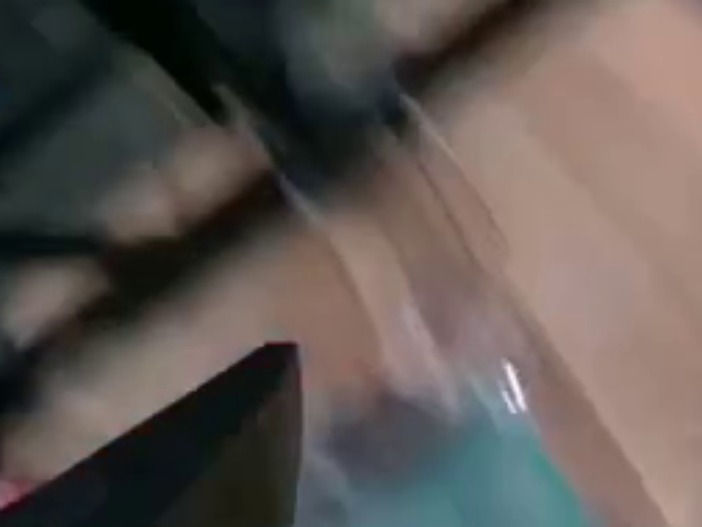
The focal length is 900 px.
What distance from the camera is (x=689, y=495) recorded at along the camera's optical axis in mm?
386

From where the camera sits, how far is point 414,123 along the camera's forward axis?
0.67 metres

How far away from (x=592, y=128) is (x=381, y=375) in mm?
203

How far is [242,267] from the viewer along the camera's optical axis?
68.9 cm

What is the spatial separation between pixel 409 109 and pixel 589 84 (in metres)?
0.15

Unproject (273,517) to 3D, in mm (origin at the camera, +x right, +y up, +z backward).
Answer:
(-8, -26, -95)

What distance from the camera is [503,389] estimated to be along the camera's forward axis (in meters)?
0.48

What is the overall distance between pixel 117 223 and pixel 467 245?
406 millimetres

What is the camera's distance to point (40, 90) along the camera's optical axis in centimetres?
104.7

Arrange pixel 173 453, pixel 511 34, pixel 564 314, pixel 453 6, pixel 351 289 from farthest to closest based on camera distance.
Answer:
pixel 453 6
pixel 511 34
pixel 351 289
pixel 564 314
pixel 173 453

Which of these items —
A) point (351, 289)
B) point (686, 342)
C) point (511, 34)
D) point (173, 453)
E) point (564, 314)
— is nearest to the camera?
point (173, 453)

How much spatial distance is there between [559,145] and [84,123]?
0.70 metres

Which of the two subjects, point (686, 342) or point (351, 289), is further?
point (351, 289)

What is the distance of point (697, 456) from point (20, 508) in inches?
14.81

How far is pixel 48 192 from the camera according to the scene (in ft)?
3.72

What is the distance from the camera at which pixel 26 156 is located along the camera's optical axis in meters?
1.09

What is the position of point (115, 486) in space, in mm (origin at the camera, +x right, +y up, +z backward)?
(-18, -17, -72)

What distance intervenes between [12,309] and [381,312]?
43.1cm

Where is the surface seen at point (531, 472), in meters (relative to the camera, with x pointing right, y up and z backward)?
(0.089, -0.102, -0.437)

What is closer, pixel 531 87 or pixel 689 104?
pixel 689 104

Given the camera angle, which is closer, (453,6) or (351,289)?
(351,289)

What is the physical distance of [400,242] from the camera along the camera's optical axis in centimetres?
60.1

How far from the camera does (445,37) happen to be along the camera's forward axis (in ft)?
2.32
